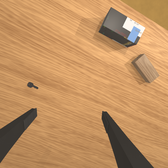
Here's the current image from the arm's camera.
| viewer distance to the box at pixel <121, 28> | 276 mm |
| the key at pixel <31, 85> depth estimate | 349 mm |
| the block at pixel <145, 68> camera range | 341 mm |
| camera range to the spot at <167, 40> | 350 mm |
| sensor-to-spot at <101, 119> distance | 403 mm |
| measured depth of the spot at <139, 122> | 420 mm |
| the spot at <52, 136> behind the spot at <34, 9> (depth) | 104 mm |
